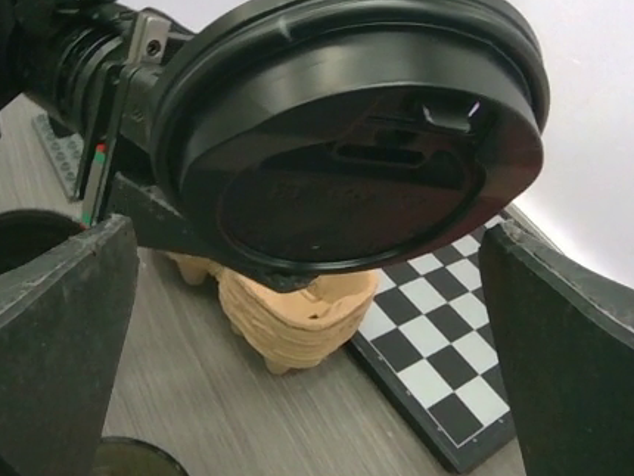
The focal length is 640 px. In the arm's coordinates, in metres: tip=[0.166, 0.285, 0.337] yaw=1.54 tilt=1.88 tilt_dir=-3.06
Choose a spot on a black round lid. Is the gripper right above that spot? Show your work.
Black round lid: at (351, 103)
Where the gripper would land: (306, 236)
Offset right in the picture ≈ -0.005 m, after correcting for the viewing angle (in raw pixels, the point is right of the landing spot)
Offset up in the picture ≈ -0.015 m, after correcting for the viewing angle (in raw pixels, the point is above the landing spot)
Picture right, in the arm's axes = (cos(yaw), sin(yaw)) = (cos(1.54), sin(1.54)) = (0.031, 1.000)
Picture up, in the arm's axes = (-sin(yaw), cos(yaw)) = (-1.000, 0.031)
Move = offset right · picture right + offset up · picture up = -0.005 · (0.031, 1.000) + (-0.015) · (-1.000, 0.031) = (0.015, -0.005) m
Target = tip + move = (0.166, 0.285) + (0.015, -0.005) = (0.181, 0.280) m
Distance to move = √(0.015² + (-0.005)²) = 0.016 m
Lined up (within 0.02 m)? 0.016 < 0.02, so yes
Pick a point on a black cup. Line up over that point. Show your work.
Black cup: at (21, 233)
Where the gripper would land: (306, 236)
Offset right in the picture ≈ -0.134 m
Offset up in the picture ≈ 0.216 m
Picture right, in the arm's axes = (cos(yaw), sin(yaw)) = (cos(1.54), sin(1.54)) = (0.031, 1.000)
Picture up, in the arm's axes = (-sin(yaw), cos(yaw)) = (-1.000, 0.031)
Move = offset right · picture right + offset up · picture up = -0.134 · (0.031, 1.000) + 0.216 · (-1.000, 0.031) = (-0.220, -0.127) m
Target = tip + move = (0.166, 0.285) + (-0.220, -0.127) = (-0.054, 0.158) m
Distance to move = √((-0.220)² + (-0.127)²) = 0.254 m
Already lined up (within 0.02 m)? 0.254 ≥ 0.02, so no
